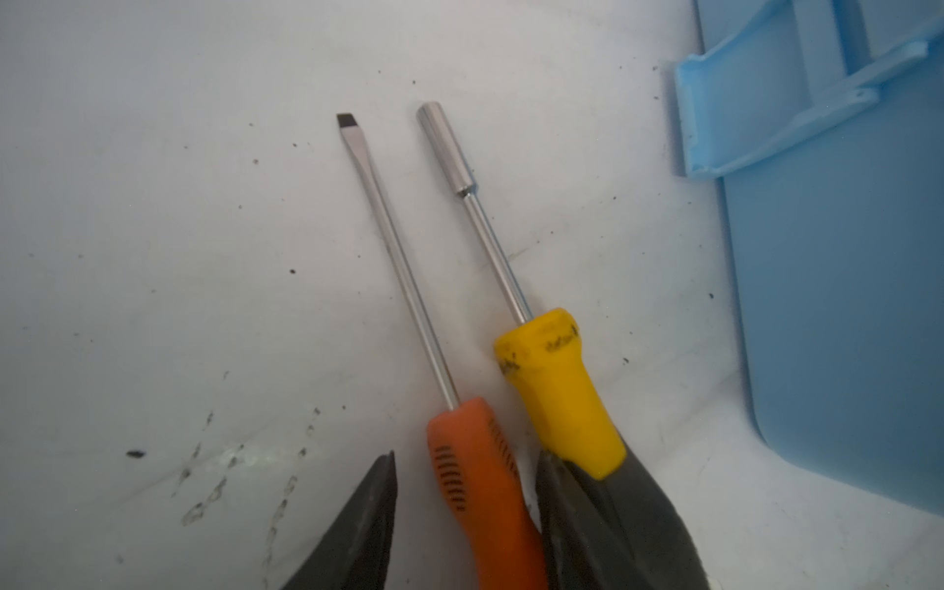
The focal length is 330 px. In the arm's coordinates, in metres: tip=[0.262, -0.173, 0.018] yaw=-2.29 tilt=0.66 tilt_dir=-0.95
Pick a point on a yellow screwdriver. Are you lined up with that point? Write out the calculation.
Yellow screwdriver: pixel (557, 389)
Where the gripper would land if lowered straight down: (464, 478)
Offset right in the picture: about 0.024 m
Offset up in the picture: about 0.024 m
Picture right, in the arm's axes = (cos(yaw), sin(yaw)) = (cos(-2.29), sin(-2.29)) = (-0.659, -0.752)
Picture up, in the arm's axes = (-sin(yaw), cos(yaw)) = (0.752, -0.659)
Move = offset right * picture right + offset up * picture up = 0.024 * (-0.659, -0.752) + 0.024 * (0.752, -0.659) = (0.002, -0.034) m
Goal = tip + move = (0.262, -0.173) + (0.002, -0.034) = (0.264, -0.207) m
Length of the move = sqrt(0.002^2 + (-0.034)^2) = 0.034 m
Lined up (within 0.02 m)? 0.034 >= 0.02, so no
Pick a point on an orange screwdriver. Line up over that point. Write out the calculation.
Orange screwdriver: pixel (480, 490)
Where the gripper would land if lowered straight down: (464, 478)
Offset right in the picture: about 0.003 m
Offset up in the picture: about 0.000 m
Picture right, in the arm's axes = (cos(yaw), sin(yaw)) = (cos(-2.29), sin(-2.29)) = (-0.659, -0.752)
Picture up, in the arm's axes = (-sin(yaw), cos(yaw)) = (0.752, -0.659)
Move = offset right * picture right + offset up * picture up = 0.003 * (-0.659, -0.752) + 0.000 * (0.752, -0.659) = (-0.002, -0.002) m
Goal = tip + move = (0.262, -0.173) + (-0.002, -0.002) = (0.260, -0.175) m
Length of the move = sqrt((-0.002)^2 + (-0.002)^2) = 0.003 m
Lined up before moving (within 0.02 m)? 0.003 < 0.02, so yes
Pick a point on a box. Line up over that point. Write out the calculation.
Box: pixel (842, 306)
Where the gripper would land if lowered straight down: (464, 478)
Offset right in the picture: about 0.109 m
Offset up in the picture: about 0.046 m
Picture right, in the arm's axes = (cos(yaw), sin(yaw)) = (cos(-2.29), sin(-2.29)) = (-0.659, -0.752)
Picture up, in the arm's axes = (-sin(yaw), cos(yaw)) = (0.752, -0.659)
Move = offset right * picture right + offset up * picture up = 0.109 * (-0.659, -0.752) + 0.046 * (0.752, -0.659) = (-0.037, -0.112) m
Goal = tip + move = (0.262, -0.173) + (-0.037, -0.112) = (0.225, -0.285) m
Length of the move = sqrt((-0.037)^2 + (-0.112)^2) = 0.118 m
Lined up before moving (within 0.02 m)? 0.118 >= 0.02, so no
